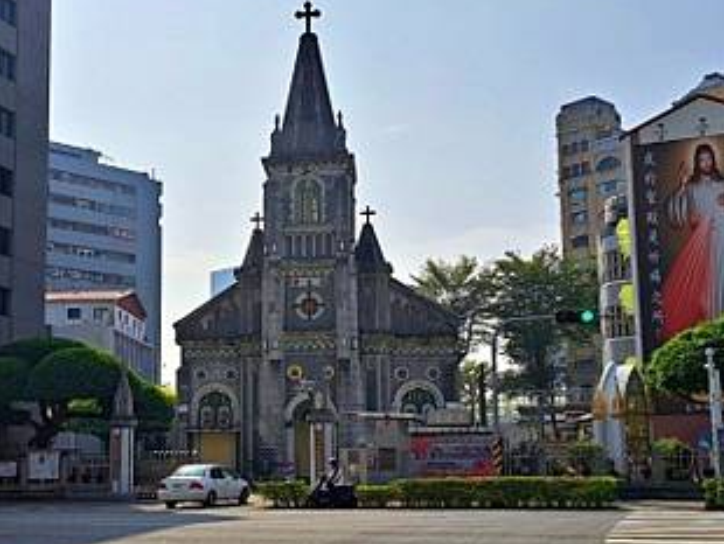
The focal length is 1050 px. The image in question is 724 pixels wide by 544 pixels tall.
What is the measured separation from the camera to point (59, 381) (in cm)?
4137

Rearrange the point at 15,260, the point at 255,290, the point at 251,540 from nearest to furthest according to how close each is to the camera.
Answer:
the point at 251,540 → the point at 15,260 → the point at 255,290

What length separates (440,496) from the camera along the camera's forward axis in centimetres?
3045

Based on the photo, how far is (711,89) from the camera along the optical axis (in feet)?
259

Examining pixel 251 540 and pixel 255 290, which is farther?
pixel 255 290

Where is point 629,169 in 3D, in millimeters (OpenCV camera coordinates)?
(12287, -4716, 50054)

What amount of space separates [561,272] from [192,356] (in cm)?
2265

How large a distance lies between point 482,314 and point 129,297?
2682 cm

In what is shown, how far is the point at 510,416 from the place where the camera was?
74.7 metres

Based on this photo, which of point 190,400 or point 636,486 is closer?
point 636,486

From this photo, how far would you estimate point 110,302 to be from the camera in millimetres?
72802

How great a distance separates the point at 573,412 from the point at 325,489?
140 ft

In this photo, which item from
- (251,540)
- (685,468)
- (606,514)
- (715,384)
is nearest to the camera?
(251,540)

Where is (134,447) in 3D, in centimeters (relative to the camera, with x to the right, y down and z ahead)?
(-972, 748, 4386)

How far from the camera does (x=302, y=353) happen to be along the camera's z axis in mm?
56276

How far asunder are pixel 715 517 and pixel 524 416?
4380cm

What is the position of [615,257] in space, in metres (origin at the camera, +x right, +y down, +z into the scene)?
(12.37, -0.65, 52.92)

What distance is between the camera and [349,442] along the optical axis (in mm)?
52325

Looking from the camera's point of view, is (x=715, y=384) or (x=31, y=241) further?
(x=31, y=241)

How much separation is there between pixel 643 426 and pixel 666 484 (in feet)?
19.9

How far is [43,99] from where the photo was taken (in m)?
53.5

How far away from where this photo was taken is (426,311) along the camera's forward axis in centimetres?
5835

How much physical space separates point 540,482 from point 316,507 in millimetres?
6926
